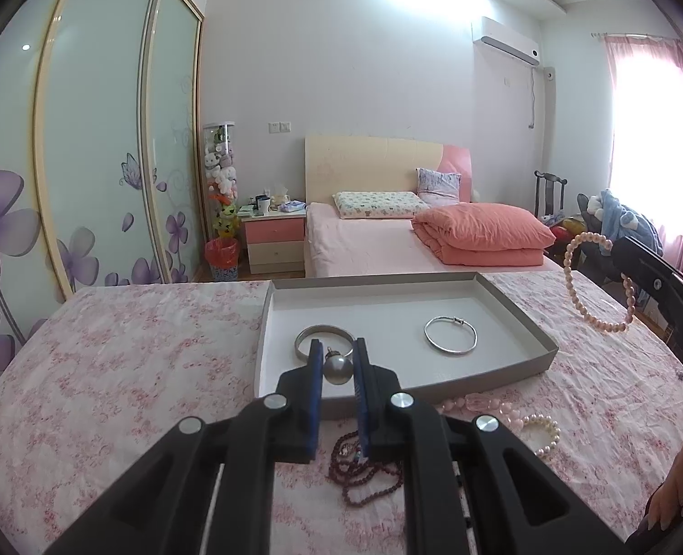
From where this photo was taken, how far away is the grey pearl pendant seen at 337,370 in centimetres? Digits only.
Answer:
12
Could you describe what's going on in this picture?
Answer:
A black gripper holds a small round pearl pendant in a bedroom, above a surface covered with a pink and white patterned cloth. A shallow tray and several pieces of beaded jewelry lie on the cloth, and another black gripper at the right holds a beaded bracelet. Behind them are a bed, a nightstand and a wardrobe decorated with purple flowers.
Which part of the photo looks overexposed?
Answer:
The window on the right
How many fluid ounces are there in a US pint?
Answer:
16 fluid ounces
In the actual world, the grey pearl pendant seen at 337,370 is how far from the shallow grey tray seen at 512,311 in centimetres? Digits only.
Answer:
32
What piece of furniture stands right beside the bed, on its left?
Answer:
A small nightstand with drawers
